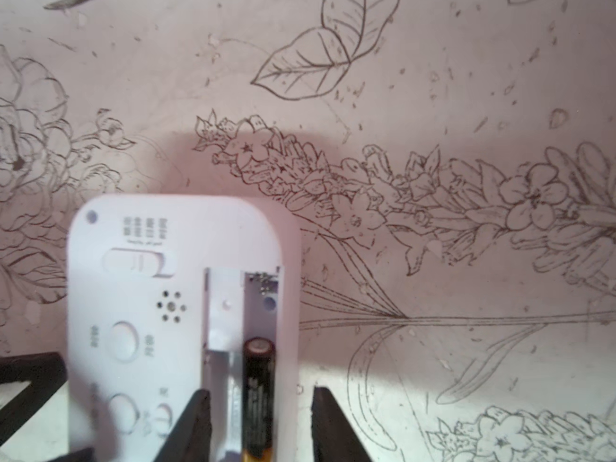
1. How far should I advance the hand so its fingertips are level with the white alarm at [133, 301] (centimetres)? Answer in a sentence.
The axial distance from the jaws to the white alarm at [133, 301] is 1.9 centimetres.
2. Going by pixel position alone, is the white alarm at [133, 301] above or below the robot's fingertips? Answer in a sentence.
In the frame, the white alarm at [133, 301] is above the robot's fingertips.
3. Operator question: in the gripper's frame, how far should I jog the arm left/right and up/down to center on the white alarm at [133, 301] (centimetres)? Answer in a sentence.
Aligning the claw with the white alarm at [133, 301] in the tool frame takes 4.2 centimetres left and 2.2 centimetres up.
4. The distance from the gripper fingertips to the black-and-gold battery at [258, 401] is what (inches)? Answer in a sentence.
The gap between the jaw tips and the black-and-gold battery at [258, 401] is about 0.1 inches.
